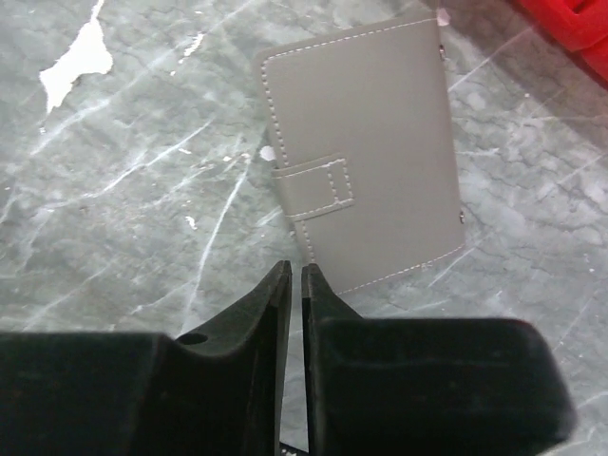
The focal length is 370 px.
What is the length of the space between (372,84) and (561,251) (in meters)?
0.141

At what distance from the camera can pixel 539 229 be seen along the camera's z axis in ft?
0.642

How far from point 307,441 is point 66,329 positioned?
14.0 centimetres

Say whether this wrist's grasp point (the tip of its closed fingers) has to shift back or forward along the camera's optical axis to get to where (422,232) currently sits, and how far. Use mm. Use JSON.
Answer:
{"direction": "forward", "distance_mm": 28}

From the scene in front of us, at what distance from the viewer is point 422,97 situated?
160 millimetres

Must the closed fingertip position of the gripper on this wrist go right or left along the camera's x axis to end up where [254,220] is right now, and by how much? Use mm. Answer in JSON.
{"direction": "left", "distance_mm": 23}

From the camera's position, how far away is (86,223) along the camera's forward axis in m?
0.162

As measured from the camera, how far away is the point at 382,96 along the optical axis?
0.156 metres

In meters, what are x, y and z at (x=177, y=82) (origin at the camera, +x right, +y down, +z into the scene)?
(-0.055, -0.059, 0.152)

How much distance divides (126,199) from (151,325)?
0.062 metres

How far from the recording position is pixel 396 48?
15.3 cm

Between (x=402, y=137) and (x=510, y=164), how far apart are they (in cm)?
6.3

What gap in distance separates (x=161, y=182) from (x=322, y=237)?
2.92 inches

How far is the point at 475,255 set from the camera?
7.65 inches

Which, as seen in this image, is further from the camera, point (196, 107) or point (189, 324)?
point (189, 324)

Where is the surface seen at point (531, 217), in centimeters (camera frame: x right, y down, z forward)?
(11.5, -0.4, 19.3)

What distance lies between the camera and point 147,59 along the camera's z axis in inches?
5.84

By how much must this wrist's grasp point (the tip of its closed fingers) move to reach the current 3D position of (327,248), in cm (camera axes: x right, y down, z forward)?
(1.0, -0.6, 2.0)

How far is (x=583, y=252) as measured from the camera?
0.669 feet

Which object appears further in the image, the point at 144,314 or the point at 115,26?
the point at 144,314

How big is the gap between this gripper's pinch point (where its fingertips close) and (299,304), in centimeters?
4.5

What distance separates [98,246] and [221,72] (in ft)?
0.308

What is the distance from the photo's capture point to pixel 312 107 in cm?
15.2

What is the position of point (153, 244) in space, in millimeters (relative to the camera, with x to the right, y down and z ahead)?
(-72, 9, 169)
